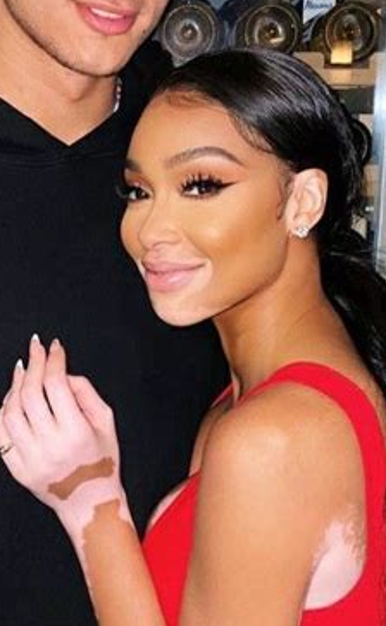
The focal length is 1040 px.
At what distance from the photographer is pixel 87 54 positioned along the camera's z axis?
3.21ft

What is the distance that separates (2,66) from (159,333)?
0.31m

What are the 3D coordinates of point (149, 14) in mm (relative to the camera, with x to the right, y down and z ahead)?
(-42, -286, 998)

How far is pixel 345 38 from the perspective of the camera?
165 centimetres

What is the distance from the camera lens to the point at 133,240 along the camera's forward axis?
931 mm

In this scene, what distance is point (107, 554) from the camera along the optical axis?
2.92 ft

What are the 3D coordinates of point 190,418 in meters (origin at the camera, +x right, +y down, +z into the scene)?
(0.00, 0.11, 1.10)

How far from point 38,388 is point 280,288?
0.23 metres

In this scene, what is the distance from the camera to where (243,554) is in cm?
80

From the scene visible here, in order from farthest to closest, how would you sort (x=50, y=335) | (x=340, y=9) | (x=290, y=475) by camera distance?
(x=340, y=9), (x=50, y=335), (x=290, y=475)

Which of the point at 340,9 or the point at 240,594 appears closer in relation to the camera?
the point at 240,594

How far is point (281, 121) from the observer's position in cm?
90

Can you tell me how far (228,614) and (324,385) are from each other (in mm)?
199

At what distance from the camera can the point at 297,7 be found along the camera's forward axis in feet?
5.60

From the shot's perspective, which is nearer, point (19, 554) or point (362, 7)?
point (19, 554)

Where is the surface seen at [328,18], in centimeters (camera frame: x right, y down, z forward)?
(21, -46, 165)

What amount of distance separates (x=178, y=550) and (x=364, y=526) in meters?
0.17

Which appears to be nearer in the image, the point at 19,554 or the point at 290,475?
the point at 290,475

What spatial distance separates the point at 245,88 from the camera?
0.90 metres

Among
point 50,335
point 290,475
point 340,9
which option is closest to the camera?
point 290,475

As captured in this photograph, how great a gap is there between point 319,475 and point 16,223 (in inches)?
14.7

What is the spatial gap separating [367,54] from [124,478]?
3.00 ft

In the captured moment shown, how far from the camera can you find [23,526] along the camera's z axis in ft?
3.22
